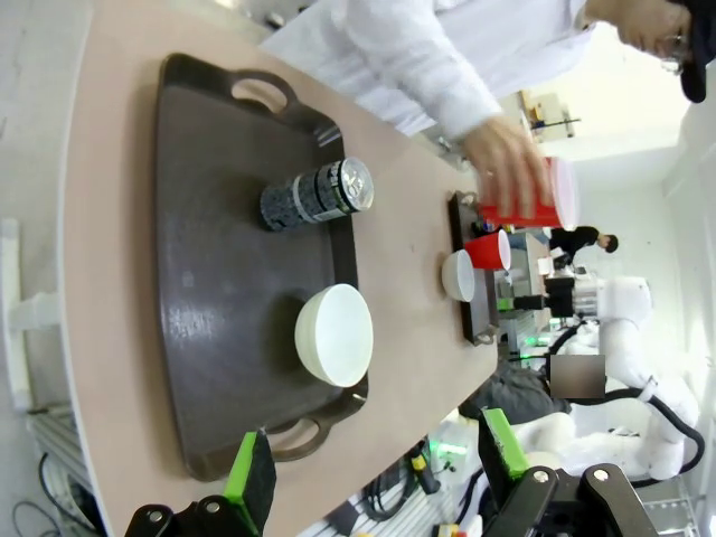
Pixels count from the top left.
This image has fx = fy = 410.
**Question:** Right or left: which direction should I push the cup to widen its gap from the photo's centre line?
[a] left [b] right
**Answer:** b

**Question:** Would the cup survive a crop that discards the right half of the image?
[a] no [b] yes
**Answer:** a

